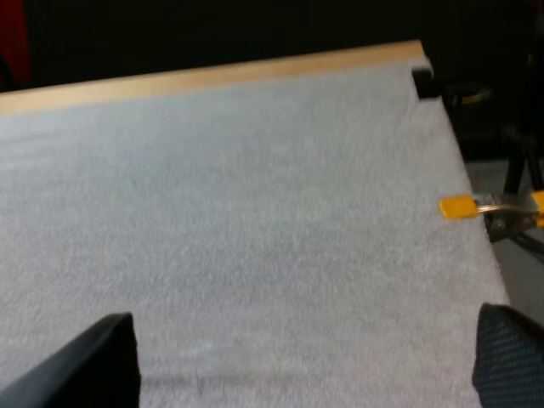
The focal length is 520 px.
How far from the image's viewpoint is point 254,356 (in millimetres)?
440

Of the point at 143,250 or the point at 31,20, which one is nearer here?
the point at 143,250

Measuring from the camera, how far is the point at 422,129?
1.966ft

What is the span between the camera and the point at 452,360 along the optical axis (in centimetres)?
41.2

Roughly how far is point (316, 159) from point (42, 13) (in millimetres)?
908

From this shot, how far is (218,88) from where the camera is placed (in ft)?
2.292

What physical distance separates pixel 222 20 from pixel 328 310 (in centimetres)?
74.4

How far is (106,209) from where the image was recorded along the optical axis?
581mm

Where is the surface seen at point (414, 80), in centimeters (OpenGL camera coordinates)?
(17.2, 16.6, -65.7)

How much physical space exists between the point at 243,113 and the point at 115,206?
0.199 m

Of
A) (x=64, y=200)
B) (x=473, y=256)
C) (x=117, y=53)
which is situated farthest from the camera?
(x=117, y=53)

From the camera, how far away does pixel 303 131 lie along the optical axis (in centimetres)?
62.1

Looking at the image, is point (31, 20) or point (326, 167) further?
point (31, 20)

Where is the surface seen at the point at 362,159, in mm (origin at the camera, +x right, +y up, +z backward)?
(94, 59, -578)

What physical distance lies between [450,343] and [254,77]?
0.434m

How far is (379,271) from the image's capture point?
0.483 metres

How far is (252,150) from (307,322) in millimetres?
237

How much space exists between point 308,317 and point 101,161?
0.337 metres

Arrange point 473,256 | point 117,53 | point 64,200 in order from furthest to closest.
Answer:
point 117,53, point 64,200, point 473,256

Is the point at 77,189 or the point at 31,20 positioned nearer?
the point at 77,189

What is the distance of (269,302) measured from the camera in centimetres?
47.6

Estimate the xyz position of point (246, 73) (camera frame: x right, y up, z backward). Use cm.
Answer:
(-4.4, 18.8, -70.5)

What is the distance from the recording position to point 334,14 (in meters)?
0.987
